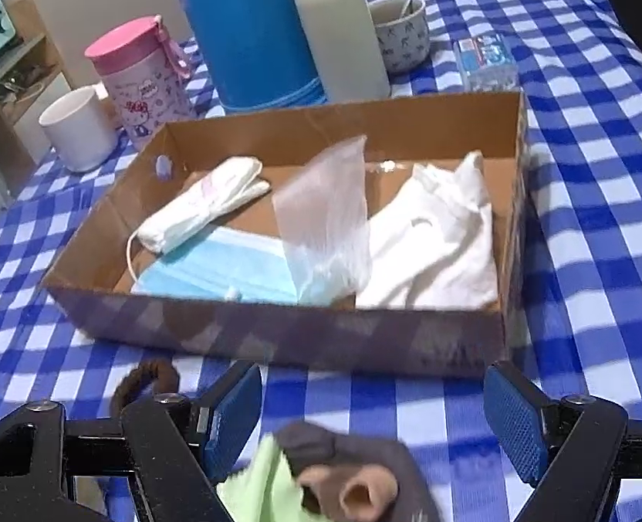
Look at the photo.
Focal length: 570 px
quick check: the brown plush toy near x=356, y=484 or the cardboard box near x=298, y=337 closer to cam? -> the brown plush toy
Which has the larger distance to the camera, the surface at x=559, y=36 or the worktop near x=630, y=256? -> the surface at x=559, y=36
Give me the range from the camera to the surface at x=375, y=143. Give it in metres. -> 0.481 m
What's the length of the vector from the brown plush toy near x=356, y=484 to the worktop near x=630, y=256? Give it in metres. -> 0.237 m
What is the depth value of the surface at x=223, y=225? Give it in metres. -> 0.500 m
Could you estimate how far the surface at x=376, y=313 is from the camera? Give it in metres. -> 0.299 m
